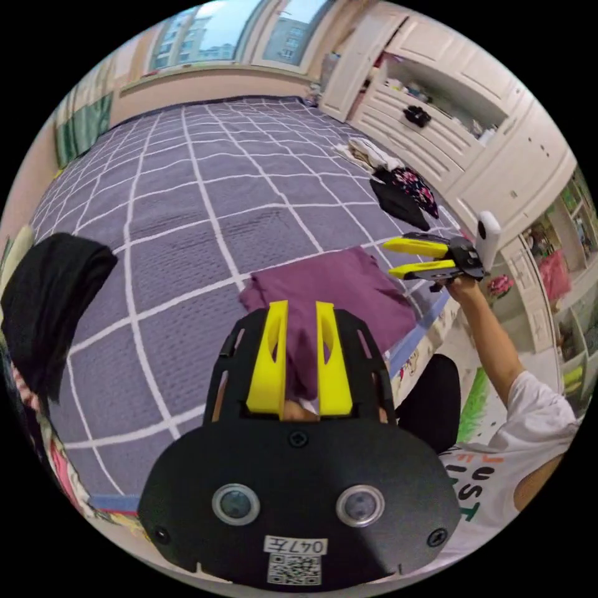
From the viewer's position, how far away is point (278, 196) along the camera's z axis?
15.79 inches

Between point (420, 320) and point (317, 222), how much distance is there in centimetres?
36.0

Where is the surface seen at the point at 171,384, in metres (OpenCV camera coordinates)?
(-0.176, 0.111, 0.184)

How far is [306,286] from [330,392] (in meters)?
0.23

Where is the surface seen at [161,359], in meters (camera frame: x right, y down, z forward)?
(-0.196, 0.080, 0.191)

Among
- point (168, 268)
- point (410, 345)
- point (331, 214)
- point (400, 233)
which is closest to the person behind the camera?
point (168, 268)

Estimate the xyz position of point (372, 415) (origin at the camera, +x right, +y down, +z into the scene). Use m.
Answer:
(0.028, 0.044, 0.057)

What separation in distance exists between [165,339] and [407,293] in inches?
20.54

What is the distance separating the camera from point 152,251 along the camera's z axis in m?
0.24

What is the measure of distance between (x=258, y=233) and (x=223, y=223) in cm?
7.6

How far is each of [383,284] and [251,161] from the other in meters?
0.55

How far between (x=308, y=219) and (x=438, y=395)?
1.742 ft

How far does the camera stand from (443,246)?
0.24 meters

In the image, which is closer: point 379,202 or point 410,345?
point 410,345

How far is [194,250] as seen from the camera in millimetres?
275

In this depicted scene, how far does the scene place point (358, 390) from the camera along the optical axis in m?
0.07

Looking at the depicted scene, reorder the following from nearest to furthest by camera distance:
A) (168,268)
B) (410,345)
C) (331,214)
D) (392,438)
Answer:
(392,438), (168,268), (410,345), (331,214)

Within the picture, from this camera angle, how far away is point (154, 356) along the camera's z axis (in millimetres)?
188

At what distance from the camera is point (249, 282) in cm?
28.4

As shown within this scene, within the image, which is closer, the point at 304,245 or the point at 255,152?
the point at 304,245

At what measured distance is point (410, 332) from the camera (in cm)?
35.4

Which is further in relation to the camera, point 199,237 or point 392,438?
point 199,237

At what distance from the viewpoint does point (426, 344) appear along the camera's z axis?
1.232ft
